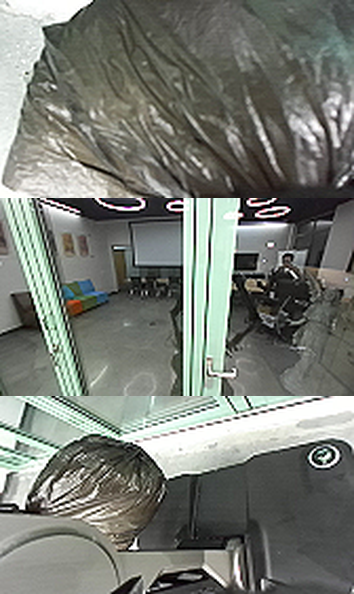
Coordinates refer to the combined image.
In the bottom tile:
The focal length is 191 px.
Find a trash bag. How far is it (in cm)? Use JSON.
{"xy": [99, 485], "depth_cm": 34.0}
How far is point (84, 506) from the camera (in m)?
0.34
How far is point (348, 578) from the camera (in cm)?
36.7
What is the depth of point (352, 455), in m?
0.41
